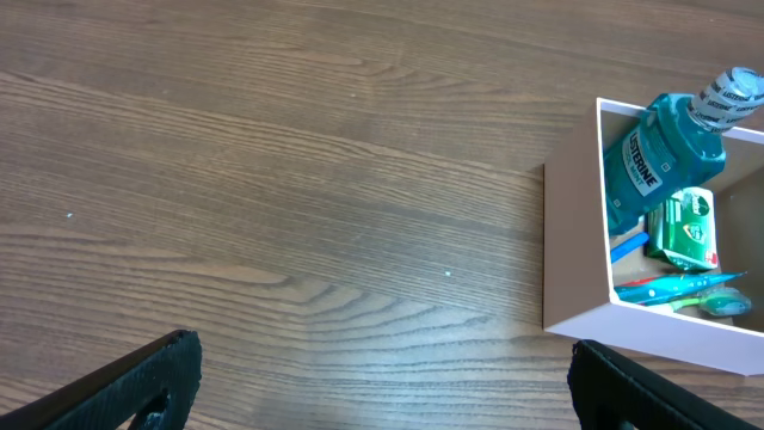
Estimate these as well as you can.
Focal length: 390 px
Is the target, the mouthwash bottle, left or right of where the fingers are? Reply in plain English.
Right, judging by the image.
How far forward is the mouthwash bottle, measured from the fingertips along where the gripper points? Reply in plain English.
Looks like 0.21 m.
